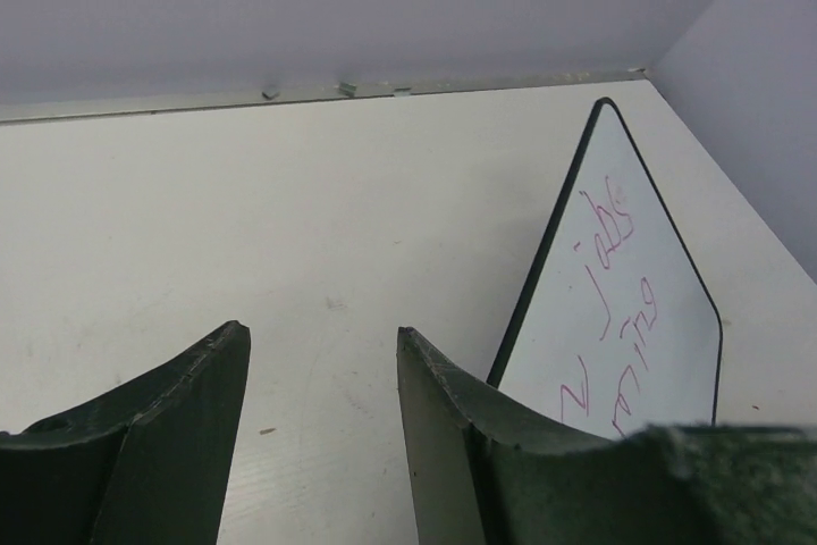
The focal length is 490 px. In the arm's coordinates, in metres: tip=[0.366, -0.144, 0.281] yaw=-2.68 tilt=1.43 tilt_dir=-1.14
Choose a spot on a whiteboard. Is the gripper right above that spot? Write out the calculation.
Whiteboard: at (608, 358)
Where the gripper would land: (252, 476)
Offset right in the picture ≈ 0.225 m
Offset up in the picture ≈ 0.067 m
Picture right, in the arm's axes = (cos(yaw), sin(yaw)) = (cos(-2.68), sin(-2.68)) = (-0.895, -0.445)
Picture up, in the arm's axes = (-sin(yaw), cos(yaw)) = (0.445, -0.895)
Move = offset right × picture right + offset up × picture up = 0.225 × (-0.895, -0.445) + 0.067 × (0.445, -0.895) = (-0.172, -0.160) m
Target = tip + move = (0.366, -0.144) + (-0.172, -0.160) = (0.194, -0.304) m
Length of the move = √((-0.172)² + (-0.160)²) = 0.235 m
Lined up (within 0.02 m)? 0.235 ≥ 0.02, so no
